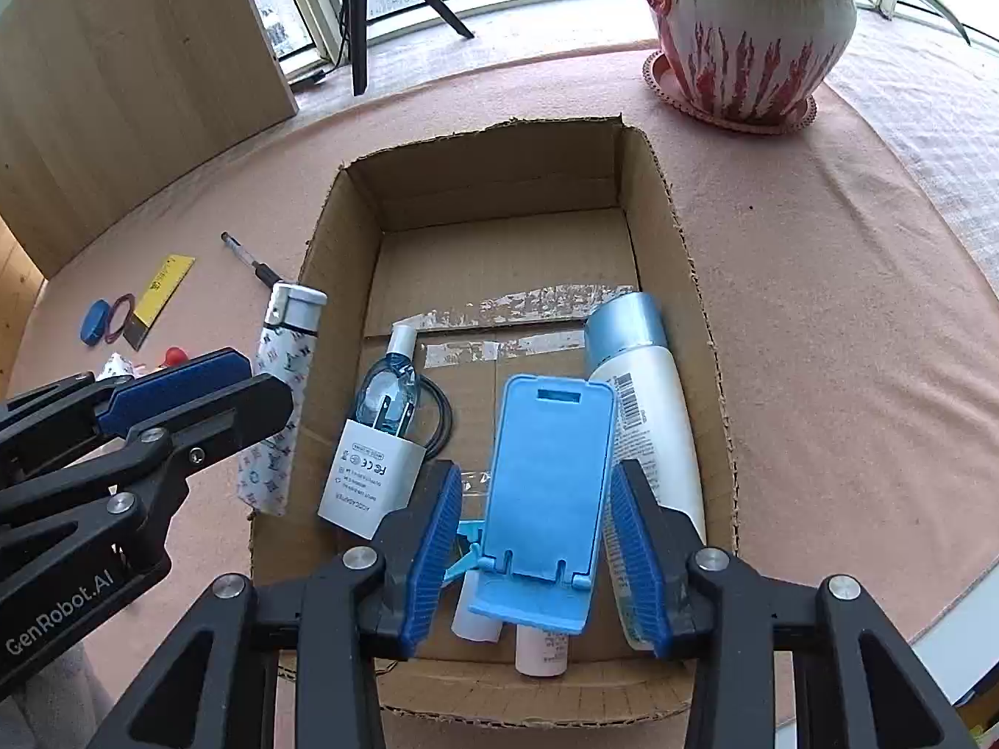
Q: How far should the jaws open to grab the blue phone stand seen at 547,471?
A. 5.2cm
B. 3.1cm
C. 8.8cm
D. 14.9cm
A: B. 3.1cm
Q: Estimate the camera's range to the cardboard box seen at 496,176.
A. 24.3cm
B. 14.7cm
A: A. 24.3cm
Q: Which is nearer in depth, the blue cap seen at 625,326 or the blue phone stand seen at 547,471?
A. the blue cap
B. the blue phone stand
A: B. the blue phone stand
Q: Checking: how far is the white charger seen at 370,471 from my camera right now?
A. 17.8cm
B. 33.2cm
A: A. 17.8cm
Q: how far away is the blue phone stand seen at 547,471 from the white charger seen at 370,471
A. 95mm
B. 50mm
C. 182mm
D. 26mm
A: A. 95mm
